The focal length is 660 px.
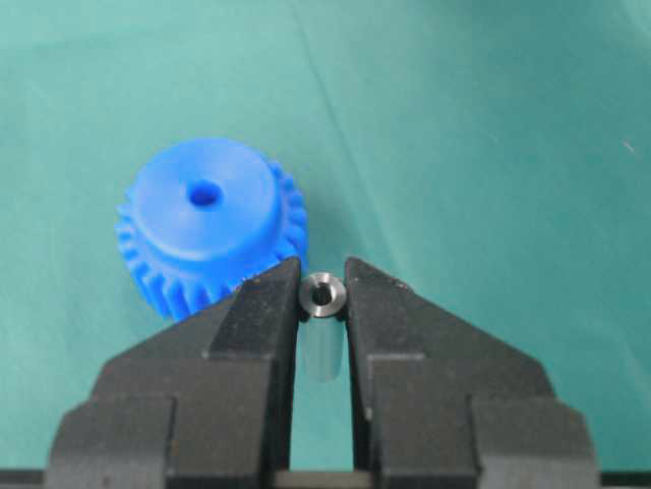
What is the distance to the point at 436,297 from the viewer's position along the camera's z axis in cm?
29.1

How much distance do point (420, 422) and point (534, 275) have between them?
0.754 feet

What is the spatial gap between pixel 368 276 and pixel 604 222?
0.711 ft

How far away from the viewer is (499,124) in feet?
1.13

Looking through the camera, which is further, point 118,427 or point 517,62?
point 517,62

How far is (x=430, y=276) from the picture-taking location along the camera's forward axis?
29.7cm

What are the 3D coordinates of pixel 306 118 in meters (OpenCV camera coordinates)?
(-0.008, -0.072, 0.350)

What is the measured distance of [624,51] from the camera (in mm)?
374

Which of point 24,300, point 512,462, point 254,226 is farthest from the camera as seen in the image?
point 24,300

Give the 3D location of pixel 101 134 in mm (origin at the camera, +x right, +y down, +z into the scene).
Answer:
(-115, -62, 345)

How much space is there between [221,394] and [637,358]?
23.9 cm

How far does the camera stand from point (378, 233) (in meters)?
0.31

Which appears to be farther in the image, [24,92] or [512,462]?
[24,92]

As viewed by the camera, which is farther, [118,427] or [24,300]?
[24,300]

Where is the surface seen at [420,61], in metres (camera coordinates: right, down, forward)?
(0.056, -0.108, 0.372)

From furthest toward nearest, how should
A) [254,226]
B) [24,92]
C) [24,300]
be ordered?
1. [24,92]
2. [24,300]
3. [254,226]

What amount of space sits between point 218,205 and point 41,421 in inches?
4.38

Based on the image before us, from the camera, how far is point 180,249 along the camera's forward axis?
25.4cm

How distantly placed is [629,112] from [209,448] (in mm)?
338

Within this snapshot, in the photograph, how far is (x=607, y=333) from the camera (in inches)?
11.05

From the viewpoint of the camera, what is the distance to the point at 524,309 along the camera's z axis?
288 millimetres

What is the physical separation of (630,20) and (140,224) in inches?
12.18

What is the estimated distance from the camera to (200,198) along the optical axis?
0.903 feet
